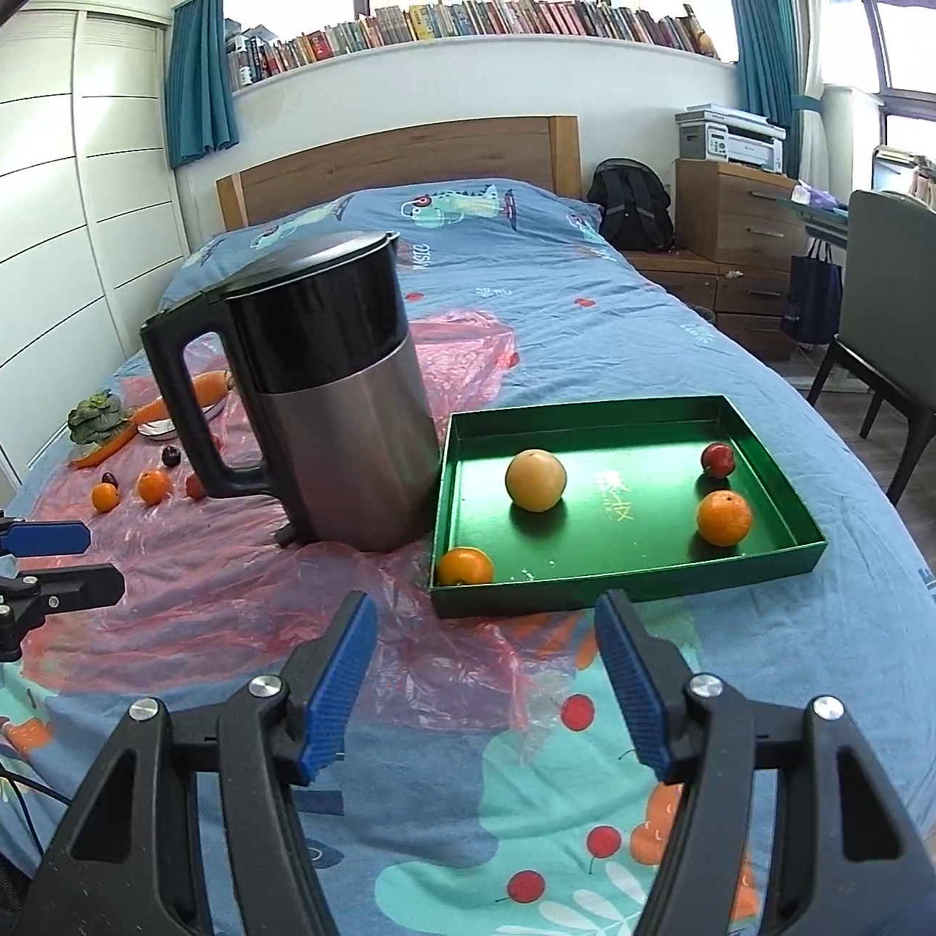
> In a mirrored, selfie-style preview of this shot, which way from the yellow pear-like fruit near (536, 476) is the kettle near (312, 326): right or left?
Right.
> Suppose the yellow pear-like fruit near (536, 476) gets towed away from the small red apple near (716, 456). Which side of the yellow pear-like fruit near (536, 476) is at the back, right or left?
Right.
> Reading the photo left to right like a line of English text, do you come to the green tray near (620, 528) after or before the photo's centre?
After.
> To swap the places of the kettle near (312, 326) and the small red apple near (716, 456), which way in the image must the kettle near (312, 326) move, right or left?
Right.
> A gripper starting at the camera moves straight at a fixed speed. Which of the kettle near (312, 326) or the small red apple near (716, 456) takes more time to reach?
The small red apple.
